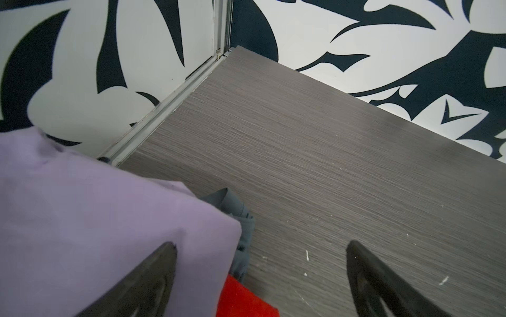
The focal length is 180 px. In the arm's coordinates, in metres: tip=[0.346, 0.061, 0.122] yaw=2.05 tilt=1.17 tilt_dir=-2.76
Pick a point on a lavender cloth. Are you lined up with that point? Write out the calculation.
Lavender cloth: pixel (87, 217)
Spot straight below the gripper: (236, 277)
Offset right in the image: about -0.100 m
Offset up in the image: about 0.019 m
Image right, in the arm's axes = (cos(yaw), sin(yaw)) = (cos(2.05), sin(2.05)) = (-0.461, 0.887)
Image up, in the arm's axes = (-sin(yaw), cos(yaw)) = (-0.887, -0.461)
Move = offset right * image right + offset up * image up = -0.100 * (-0.461, 0.887) + 0.019 * (-0.887, -0.461) = (0.029, -0.097) m
Goal = tip + move = (0.346, 0.061) + (0.029, -0.097) = (0.375, -0.036) m
Length of the move = sqrt(0.029^2 + (-0.097)^2) = 0.101 m
Lined up (within 0.02 m)? 0.101 >= 0.02, so no
